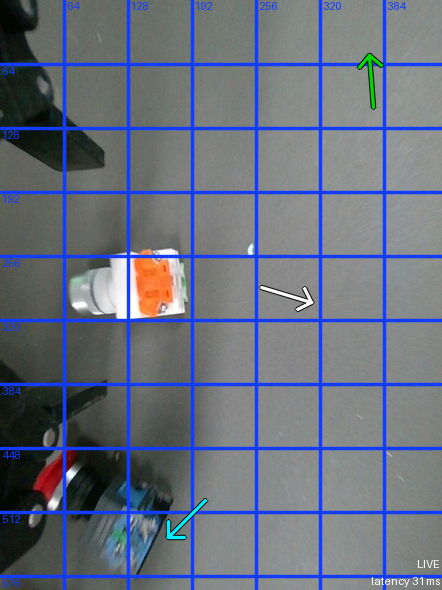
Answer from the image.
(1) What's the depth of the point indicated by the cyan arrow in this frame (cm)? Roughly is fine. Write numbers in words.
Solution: Twenty-three centimetres
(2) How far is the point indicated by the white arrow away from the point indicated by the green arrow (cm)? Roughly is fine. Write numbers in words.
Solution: Fourteen centimetres
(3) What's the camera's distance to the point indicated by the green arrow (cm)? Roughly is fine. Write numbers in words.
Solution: Twenty centimetres
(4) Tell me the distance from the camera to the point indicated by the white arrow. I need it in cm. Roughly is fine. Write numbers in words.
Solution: Twenty-one centimetres
